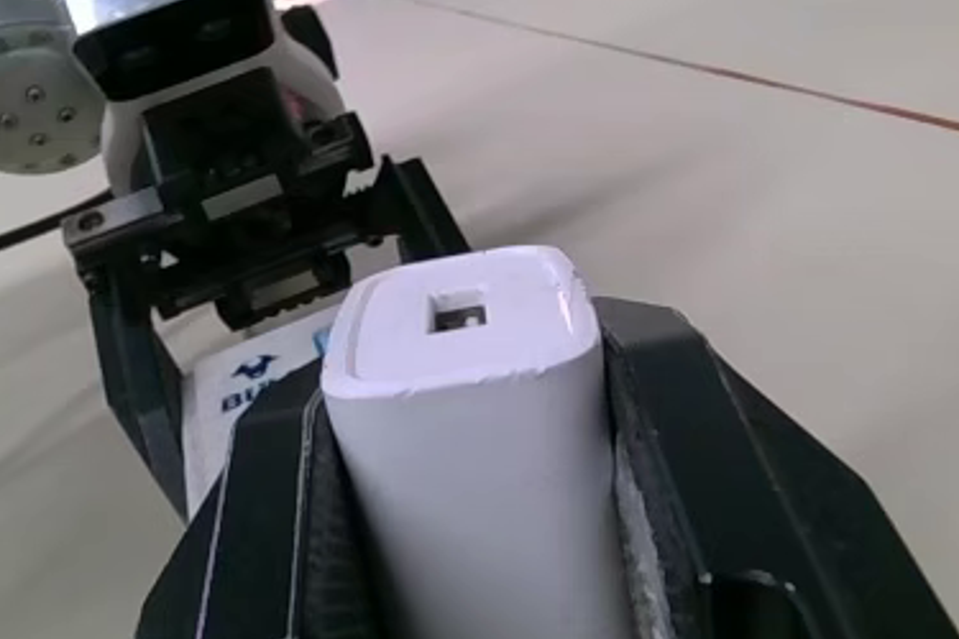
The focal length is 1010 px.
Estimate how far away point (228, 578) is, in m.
0.07
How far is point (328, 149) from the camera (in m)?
0.23
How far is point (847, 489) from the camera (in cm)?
6.5
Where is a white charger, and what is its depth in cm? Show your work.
Pixel: (497, 484)
Endpoints: (386, 566), (616, 520)
Size in pixels = √((616 − 386)² + (566 − 520)²) = 235 px
Actual size ≈ 1.8 cm
Depth = focal length × actual size / size in pixels = 1010 × 1.8 / 235 = 7.7 cm
